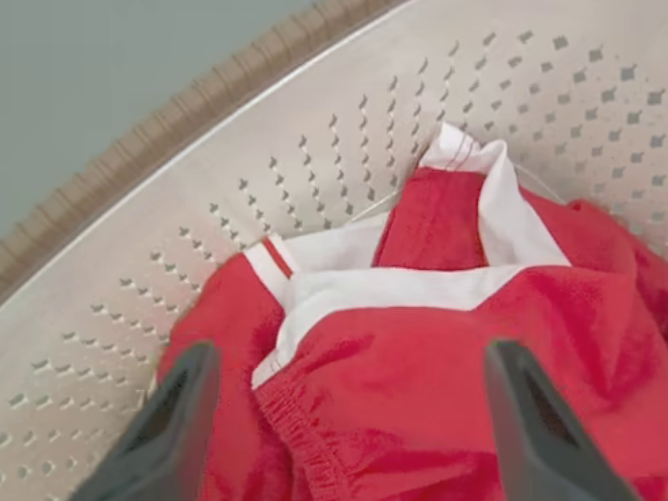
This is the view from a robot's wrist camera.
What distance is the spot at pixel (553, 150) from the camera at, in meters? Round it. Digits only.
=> 0.25
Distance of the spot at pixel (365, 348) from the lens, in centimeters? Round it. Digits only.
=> 20
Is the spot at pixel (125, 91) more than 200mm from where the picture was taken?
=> yes
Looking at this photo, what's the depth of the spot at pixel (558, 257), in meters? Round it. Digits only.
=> 0.23
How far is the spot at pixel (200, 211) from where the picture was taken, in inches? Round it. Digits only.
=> 8
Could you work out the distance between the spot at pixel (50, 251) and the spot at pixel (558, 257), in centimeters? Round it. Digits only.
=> 16
